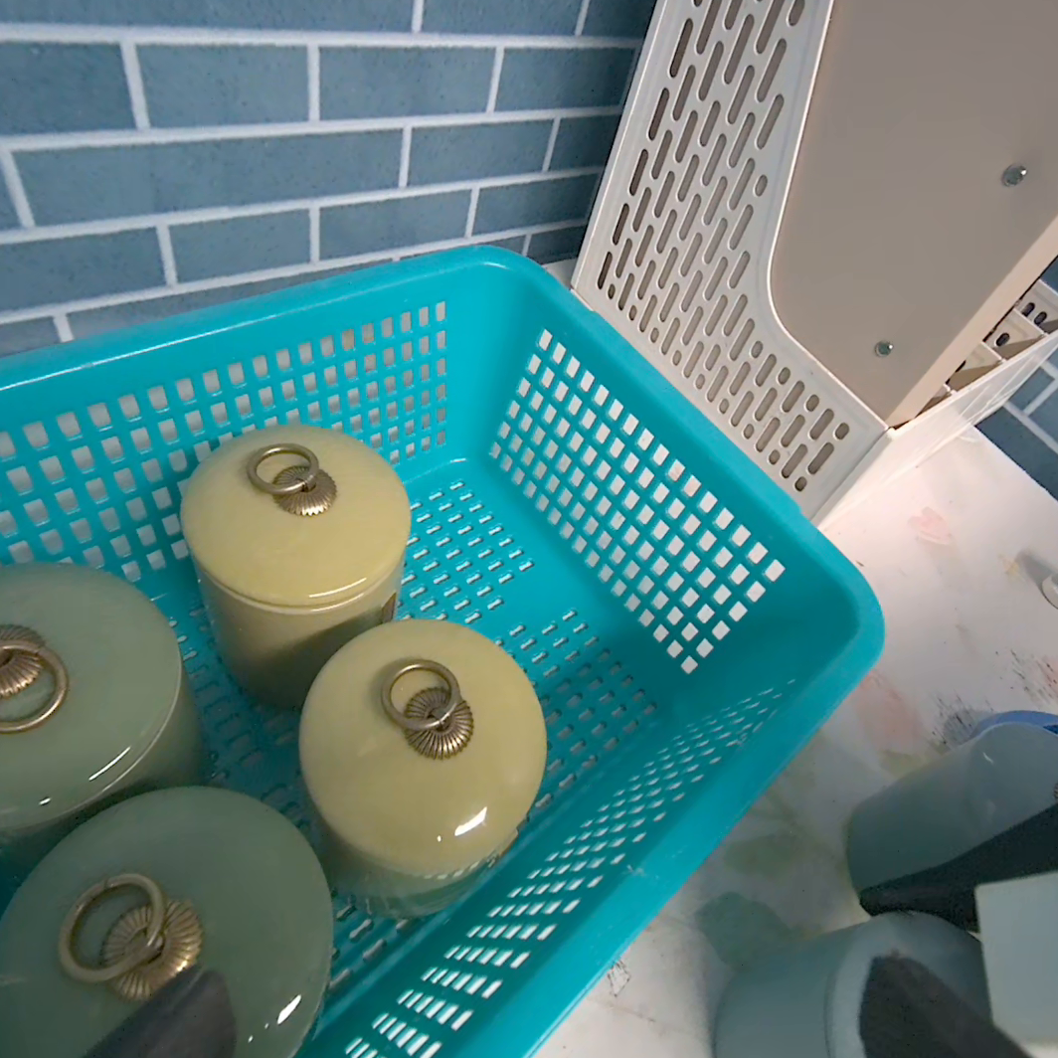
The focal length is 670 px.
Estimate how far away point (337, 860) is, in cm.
21.8
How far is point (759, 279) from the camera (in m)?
0.403
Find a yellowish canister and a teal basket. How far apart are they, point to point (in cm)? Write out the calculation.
Yellowish canister: pixel (298, 520), depth ≈ 24.0 cm
Teal basket: pixel (610, 541), depth ≈ 35.9 cm
Gap in the image plane ≈ 12.3 cm
Depth gap = 35.9 - 24.0 = 11.9 cm
Total distance = √(gap in the image plane² + depth gap²) = √(12.3² + 11.9²) = 17.1 cm
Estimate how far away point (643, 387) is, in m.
0.319
